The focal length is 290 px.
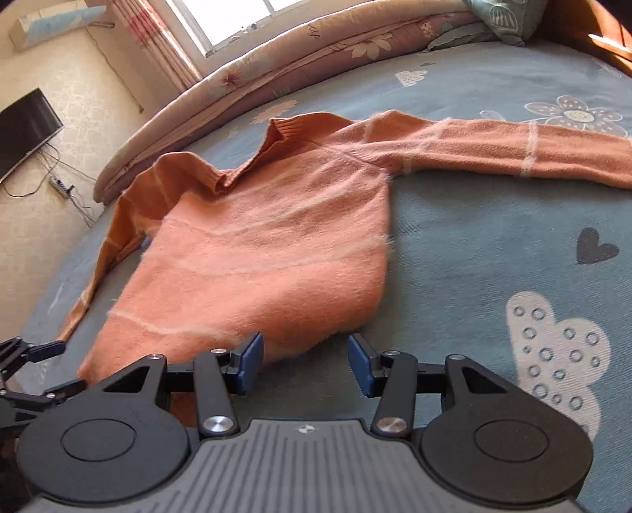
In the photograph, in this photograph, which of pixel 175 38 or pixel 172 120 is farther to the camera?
pixel 175 38

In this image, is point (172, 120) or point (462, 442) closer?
point (462, 442)

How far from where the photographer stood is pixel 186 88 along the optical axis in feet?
6.93

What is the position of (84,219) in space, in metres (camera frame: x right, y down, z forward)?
(-1.533, -0.354, 1.589)

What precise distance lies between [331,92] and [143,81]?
8.467ft

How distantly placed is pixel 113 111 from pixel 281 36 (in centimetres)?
199.8

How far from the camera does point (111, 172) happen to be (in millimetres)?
1151

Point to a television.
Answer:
(23, 130)

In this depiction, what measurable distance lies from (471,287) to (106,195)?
1638 mm

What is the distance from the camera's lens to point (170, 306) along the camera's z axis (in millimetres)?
237

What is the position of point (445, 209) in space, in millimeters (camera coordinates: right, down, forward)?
(118, -52, 226)

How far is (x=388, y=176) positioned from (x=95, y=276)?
1.806 ft

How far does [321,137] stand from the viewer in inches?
15.99

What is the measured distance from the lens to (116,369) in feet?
0.57

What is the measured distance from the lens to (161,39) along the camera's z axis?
1.72 m

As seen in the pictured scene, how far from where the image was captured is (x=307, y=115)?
1.360ft

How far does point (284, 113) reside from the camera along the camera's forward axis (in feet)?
2.18

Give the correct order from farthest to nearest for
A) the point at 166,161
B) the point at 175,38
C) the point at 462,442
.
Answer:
the point at 175,38
the point at 166,161
the point at 462,442
